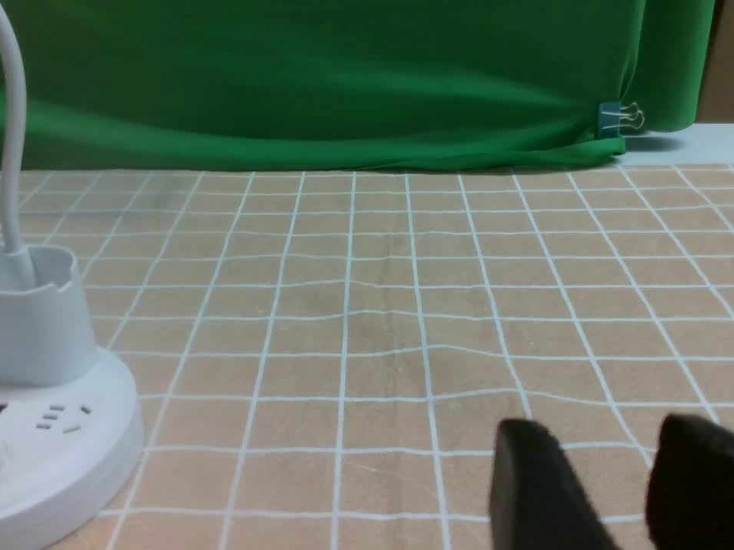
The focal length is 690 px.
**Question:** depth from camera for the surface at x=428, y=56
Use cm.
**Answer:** 61.2

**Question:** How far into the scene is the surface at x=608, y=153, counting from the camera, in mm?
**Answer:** 628

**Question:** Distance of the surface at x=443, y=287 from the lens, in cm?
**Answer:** 47.8

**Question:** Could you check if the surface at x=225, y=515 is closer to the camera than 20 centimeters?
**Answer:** no

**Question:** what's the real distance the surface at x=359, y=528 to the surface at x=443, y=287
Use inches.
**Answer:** 8.2

